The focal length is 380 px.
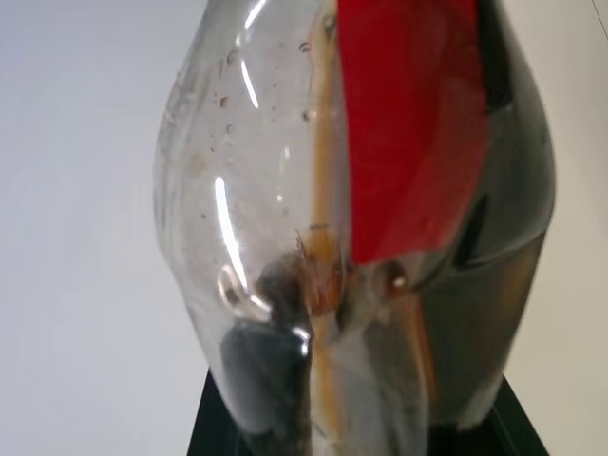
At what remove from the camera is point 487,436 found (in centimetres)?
6.3
